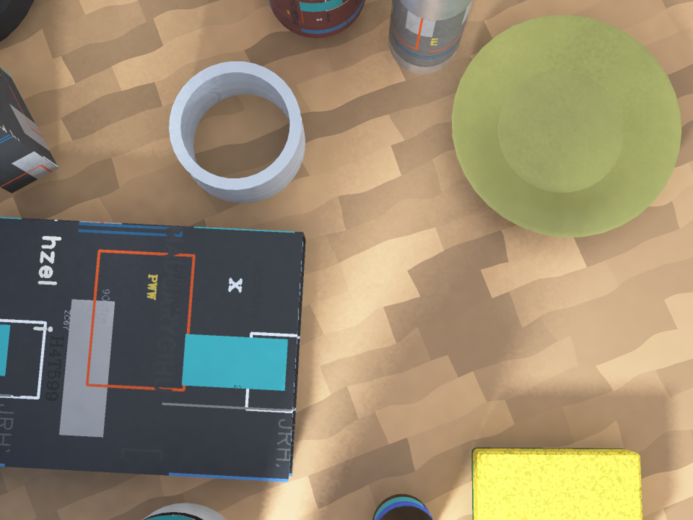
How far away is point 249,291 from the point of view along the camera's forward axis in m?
0.590

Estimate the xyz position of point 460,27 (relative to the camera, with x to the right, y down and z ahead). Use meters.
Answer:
(0.078, -0.158, 0.578)

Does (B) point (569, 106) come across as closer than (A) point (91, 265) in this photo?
No

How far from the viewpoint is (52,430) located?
580 mm

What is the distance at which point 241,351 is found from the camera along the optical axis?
0.585 meters

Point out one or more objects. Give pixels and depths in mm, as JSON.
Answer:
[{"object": "plate", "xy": [566, 126], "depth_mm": 634}]

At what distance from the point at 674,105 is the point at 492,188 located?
145 mm

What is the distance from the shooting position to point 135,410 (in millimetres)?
581

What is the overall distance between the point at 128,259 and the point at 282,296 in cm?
11.1

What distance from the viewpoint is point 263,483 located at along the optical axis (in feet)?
1.989

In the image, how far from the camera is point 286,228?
0.630 metres

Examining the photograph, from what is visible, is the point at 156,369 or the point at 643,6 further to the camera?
the point at 643,6

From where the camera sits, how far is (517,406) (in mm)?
611

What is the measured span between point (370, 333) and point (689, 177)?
10.35 inches

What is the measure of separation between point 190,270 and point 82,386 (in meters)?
0.108

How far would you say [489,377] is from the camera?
24.18 inches

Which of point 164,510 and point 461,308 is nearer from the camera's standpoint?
point 164,510

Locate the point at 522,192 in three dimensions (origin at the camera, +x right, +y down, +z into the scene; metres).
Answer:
(0.128, -0.049, 0.622)
